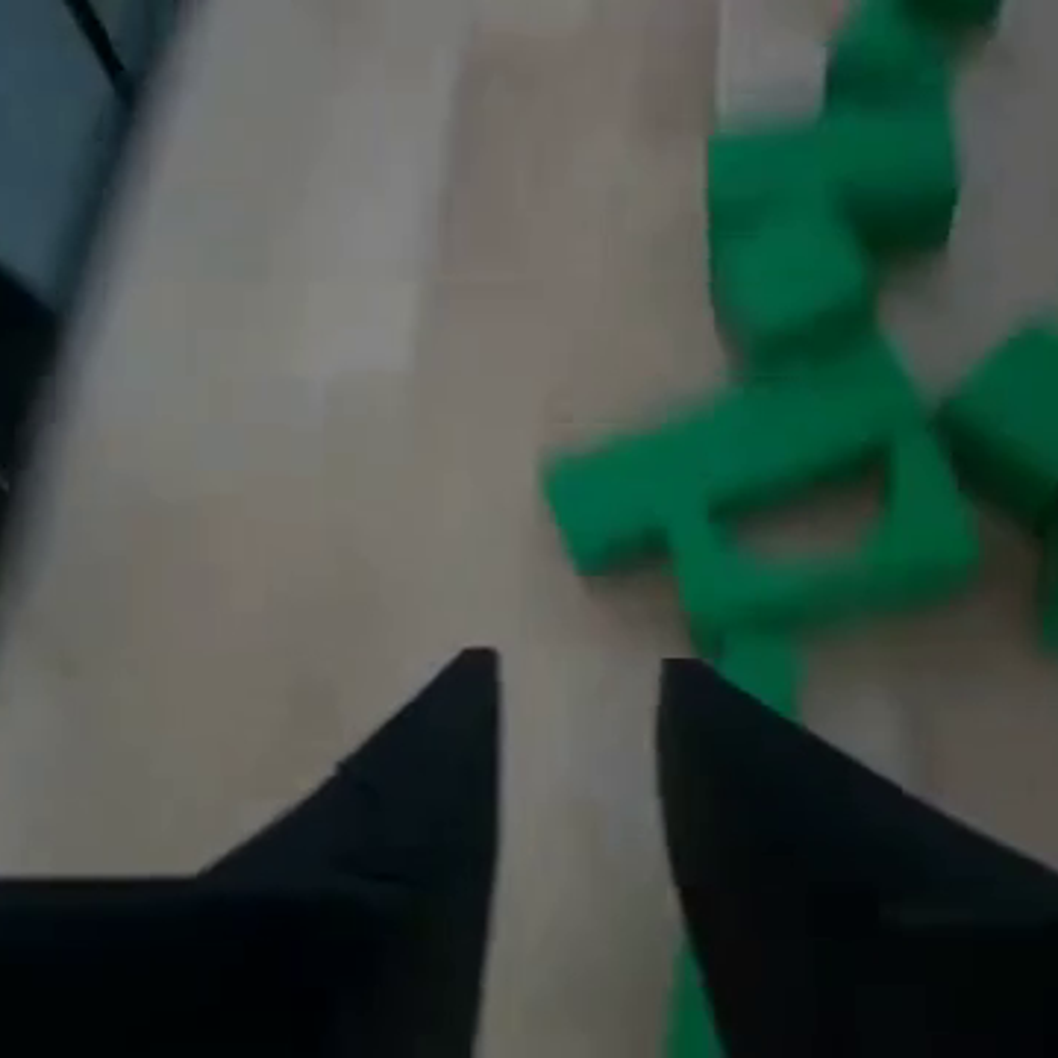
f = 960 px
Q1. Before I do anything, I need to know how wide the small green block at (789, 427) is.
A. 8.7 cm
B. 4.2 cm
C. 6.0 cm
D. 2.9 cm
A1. D

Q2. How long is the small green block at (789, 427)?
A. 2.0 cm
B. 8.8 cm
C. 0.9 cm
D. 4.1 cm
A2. B

